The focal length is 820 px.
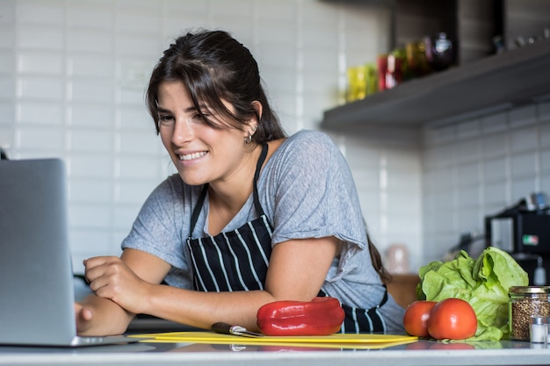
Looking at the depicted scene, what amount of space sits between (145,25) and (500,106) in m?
1.54

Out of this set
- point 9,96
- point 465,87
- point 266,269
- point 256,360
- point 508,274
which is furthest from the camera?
point 9,96

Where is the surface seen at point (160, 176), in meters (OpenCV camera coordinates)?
(-0.50, -0.03, 3.54)

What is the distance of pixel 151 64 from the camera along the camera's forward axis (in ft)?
11.7

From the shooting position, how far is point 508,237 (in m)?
2.93

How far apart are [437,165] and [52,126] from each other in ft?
5.70

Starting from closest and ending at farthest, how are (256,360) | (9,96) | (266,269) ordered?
1. (256,360)
2. (266,269)
3. (9,96)

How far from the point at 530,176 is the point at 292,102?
1.15 m

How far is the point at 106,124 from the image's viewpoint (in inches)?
138

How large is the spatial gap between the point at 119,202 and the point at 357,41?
1.35m

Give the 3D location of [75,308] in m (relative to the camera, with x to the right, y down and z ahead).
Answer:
(-0.32, 0.20, 1.29)

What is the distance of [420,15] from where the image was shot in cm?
373

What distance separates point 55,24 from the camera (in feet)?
11.3

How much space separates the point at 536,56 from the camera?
2.39m

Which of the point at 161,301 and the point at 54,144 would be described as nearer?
the point at 161,301

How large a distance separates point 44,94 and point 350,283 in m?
2.18

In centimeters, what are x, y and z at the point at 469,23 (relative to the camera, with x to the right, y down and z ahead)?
(75, -62, 314)

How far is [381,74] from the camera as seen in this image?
11.6ft

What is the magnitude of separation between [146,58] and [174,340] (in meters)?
2.55

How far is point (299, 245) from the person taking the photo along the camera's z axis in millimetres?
1500

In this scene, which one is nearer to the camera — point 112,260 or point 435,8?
point 112,260

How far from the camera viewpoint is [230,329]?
1.26 metres
